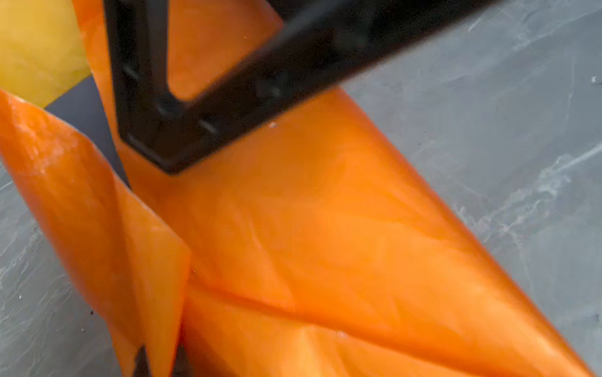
<question>Say which is nearer to the lens: the surface at [236, 132] or the surface at [17, 249].</question>
<answer>The surface at [236, 132]</answer>
<question>Depth reading at the surface at [473, 111]? Answer in centimeters.</question>
<answer>24.3 centimeters</answer>
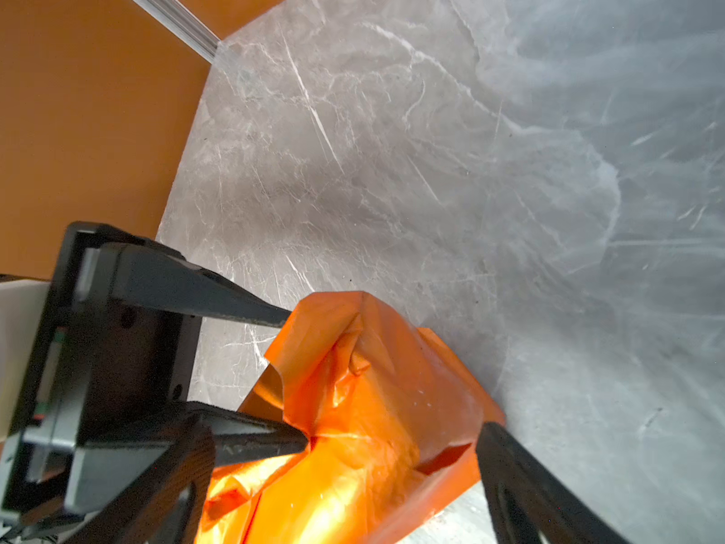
<question>Say which is nearer to the lens: the surface at [670, 486] or the surface at [348, 29].</question>
<answer>The surface at [670, 486]</answer>
<question>Depth reading at the surface at [276, 188]? Answer in centimeters.</question>
<answer>41.5 centimeters</answer>
